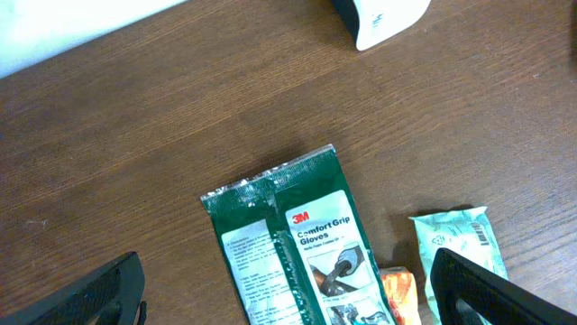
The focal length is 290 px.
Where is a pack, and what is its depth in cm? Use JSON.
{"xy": [293, 240], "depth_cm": 27.3}
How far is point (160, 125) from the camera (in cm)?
31.5
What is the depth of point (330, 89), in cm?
32.1
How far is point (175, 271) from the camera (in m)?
0.29
